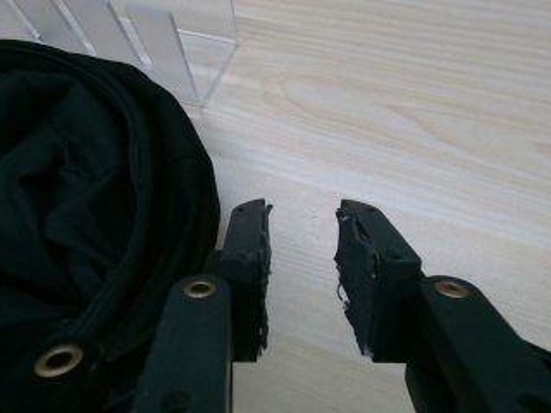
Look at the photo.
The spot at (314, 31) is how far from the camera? 27.0 cm
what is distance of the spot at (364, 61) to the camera 25.5 cm
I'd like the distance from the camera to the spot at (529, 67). 24.6 cm
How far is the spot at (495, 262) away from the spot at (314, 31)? 19.3 cm
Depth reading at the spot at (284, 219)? 20.5 cm
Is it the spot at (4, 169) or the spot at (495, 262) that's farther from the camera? The spot at (495, 262)
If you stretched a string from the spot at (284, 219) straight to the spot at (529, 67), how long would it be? 19.3 cm
